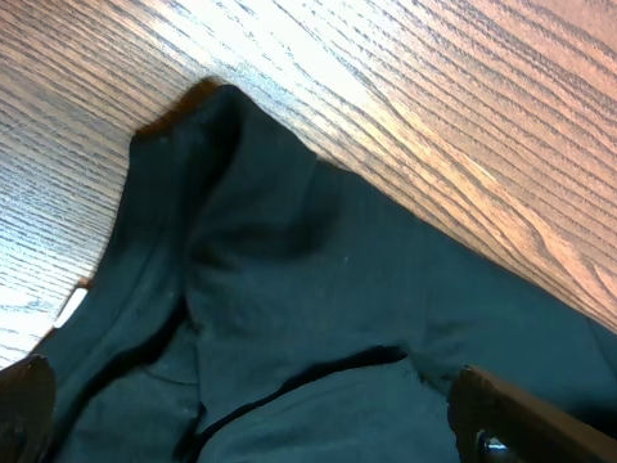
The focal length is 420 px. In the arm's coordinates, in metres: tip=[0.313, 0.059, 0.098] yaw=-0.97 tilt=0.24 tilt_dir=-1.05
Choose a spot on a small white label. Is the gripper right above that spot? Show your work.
Small white label: at (71, 306)
Spot straight below the gripper: (197, 201)
Gap right in the image ≈ -0.063 m
Gap up in the image ≈ -0.051 m
Image right, in the arm's axes = (cos(yaw), sin(yaw)) = (cos(-0.97), sin(-0.97)) = (0.565, -0.825)
Image up, in the arm's axes = (-sin(yaw), cos(yaw)) = (0.825, 0.565)
Move = gap right · image right + gap up · image up = -0.063 · (0.565, -0.825) + (-0.051) · (0.825, 0.565) = (-0.078, 0.023) m
Target = tip + move = (0.313, 0.059) + (-0.078, 0.023) = (0.235, 0.082) m
Distance to move = √((-0.078)² + 0.023²) = 0.081 m
Lined up (within 0.02 m)? 0.081 ≥ 0.02, so no
